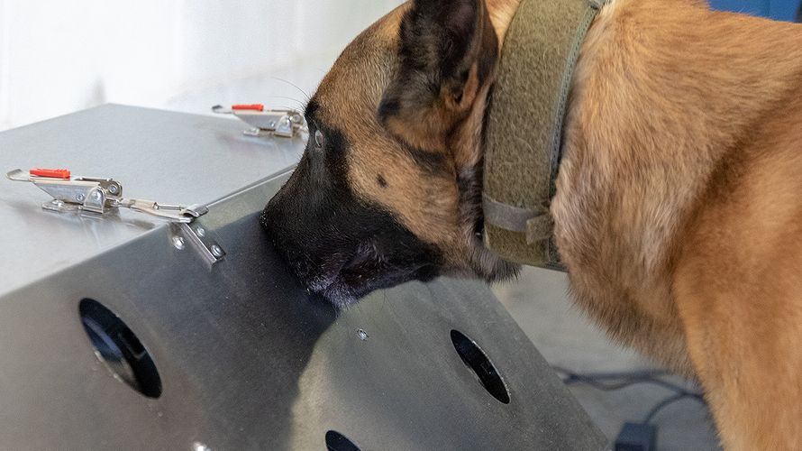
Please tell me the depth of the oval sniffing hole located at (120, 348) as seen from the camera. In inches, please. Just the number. 31.5
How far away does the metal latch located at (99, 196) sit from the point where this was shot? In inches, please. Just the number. 34.0
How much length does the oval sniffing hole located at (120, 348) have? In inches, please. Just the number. 3.2
